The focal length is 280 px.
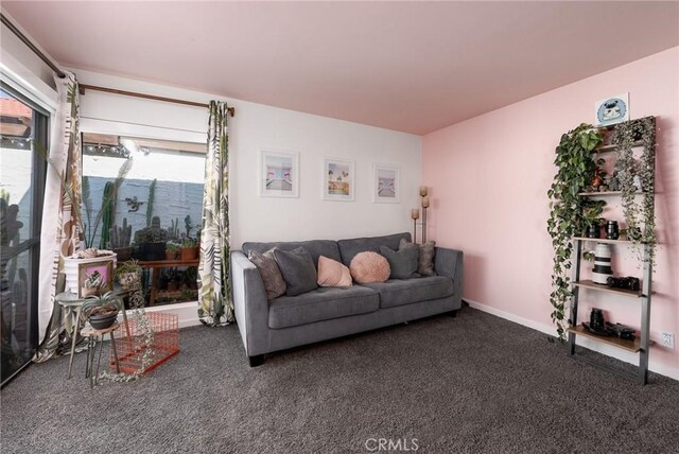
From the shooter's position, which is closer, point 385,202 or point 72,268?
point 72,268

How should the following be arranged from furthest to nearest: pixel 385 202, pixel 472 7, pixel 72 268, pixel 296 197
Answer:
pixel 385 202 → pixel 296 197 → pixel 72 268 → pixel 472 7

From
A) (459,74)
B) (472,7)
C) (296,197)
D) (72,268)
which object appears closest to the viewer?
(472,7)

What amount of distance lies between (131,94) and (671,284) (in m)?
4.68

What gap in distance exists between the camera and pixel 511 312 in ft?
10.2

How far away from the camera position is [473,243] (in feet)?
11.7

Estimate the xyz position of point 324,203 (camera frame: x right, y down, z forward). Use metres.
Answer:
(-0.20, -0.31, 3.59)

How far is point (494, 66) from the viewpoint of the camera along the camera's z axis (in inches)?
91.8

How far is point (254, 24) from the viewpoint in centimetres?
186

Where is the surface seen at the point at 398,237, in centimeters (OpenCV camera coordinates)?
(78, 13, 373)

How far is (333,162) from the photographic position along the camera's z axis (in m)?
3.63

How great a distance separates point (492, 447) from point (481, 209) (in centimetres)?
261

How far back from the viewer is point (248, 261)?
2.42 m

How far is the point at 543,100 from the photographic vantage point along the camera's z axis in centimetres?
280

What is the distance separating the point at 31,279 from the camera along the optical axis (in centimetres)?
217

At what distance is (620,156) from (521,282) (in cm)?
146

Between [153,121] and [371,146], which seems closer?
[153,121]

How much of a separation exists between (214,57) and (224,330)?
8.10 ft

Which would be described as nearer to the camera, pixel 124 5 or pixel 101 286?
pixel 124 5

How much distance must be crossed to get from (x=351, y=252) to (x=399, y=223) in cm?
117

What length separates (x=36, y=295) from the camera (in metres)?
2.20

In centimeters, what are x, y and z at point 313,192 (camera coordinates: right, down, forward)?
(-33, -43, 352)

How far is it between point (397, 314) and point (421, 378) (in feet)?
2.72
